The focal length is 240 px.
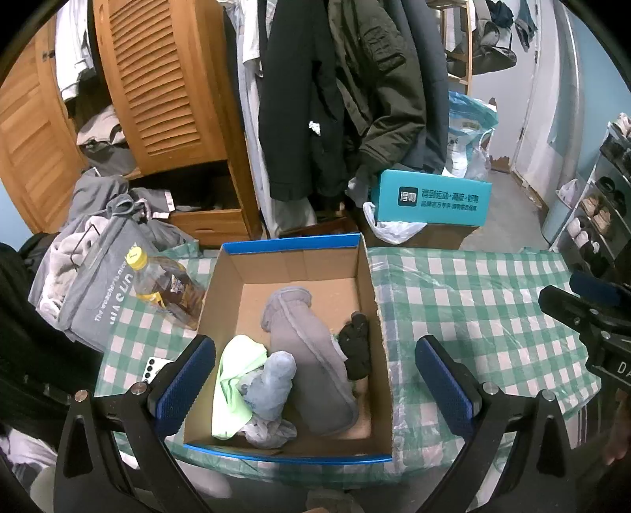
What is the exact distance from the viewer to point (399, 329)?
1.192 feet

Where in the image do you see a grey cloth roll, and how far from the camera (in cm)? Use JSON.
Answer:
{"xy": [308, 355], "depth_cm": 28.9}

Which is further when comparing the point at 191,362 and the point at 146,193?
the point at 146,193

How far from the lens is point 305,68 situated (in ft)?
1.373

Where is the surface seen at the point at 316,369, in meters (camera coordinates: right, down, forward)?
(0.003, 0.125, 0.274)

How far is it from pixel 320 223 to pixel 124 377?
0.778m

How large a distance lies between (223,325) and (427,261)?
1.294 feet

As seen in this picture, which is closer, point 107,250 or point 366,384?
point 366,384

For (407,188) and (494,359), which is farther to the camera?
(407,188)

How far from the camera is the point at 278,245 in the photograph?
0.370 meters

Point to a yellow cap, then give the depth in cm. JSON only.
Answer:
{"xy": [137, 258], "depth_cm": 26.4}

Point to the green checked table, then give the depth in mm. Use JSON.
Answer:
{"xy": [473, 300], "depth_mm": 399}

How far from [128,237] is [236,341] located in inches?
16.56

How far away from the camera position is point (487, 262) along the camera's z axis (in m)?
0.433

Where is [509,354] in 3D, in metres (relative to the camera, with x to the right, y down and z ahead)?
(0.368, 0.166, 0.322)

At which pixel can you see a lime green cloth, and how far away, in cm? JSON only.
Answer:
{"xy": [233, 381], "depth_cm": 29.1}

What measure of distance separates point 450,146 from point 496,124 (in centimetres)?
15.4

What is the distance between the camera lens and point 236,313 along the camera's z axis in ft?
1.331

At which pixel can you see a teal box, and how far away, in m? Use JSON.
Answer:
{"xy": [434, 201], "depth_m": 0.560}

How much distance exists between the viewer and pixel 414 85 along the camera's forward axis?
0.384m

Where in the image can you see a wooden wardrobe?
(158, 79)

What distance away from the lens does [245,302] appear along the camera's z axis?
43.0cm

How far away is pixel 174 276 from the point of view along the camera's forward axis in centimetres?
31.5
